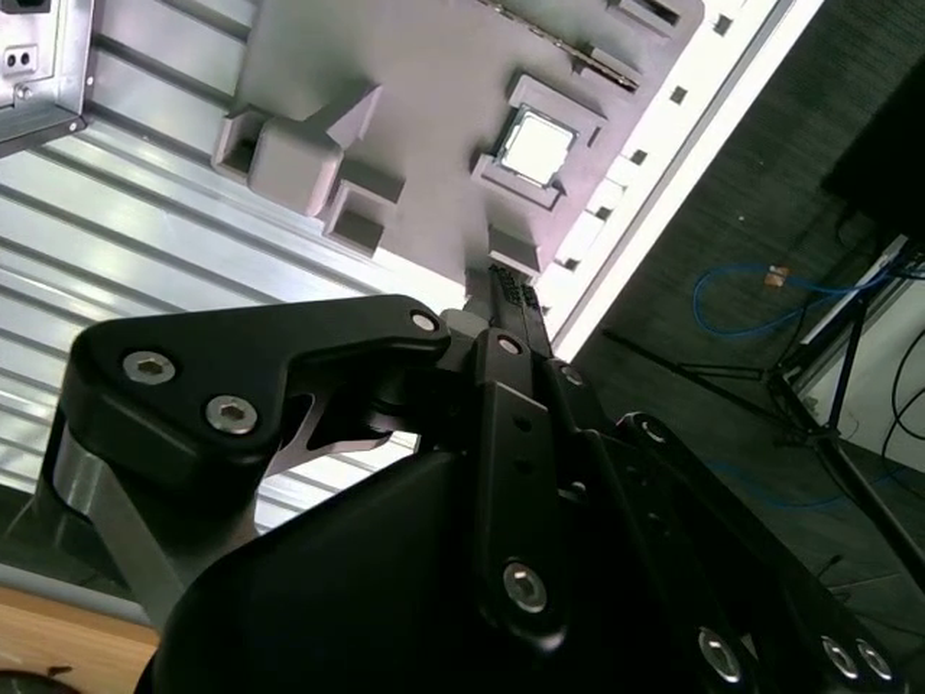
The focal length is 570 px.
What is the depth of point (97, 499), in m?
0.08
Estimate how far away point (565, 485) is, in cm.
10.3
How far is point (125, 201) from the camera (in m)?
0.37
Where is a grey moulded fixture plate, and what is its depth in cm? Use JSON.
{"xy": [457, 73], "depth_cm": 32.1}
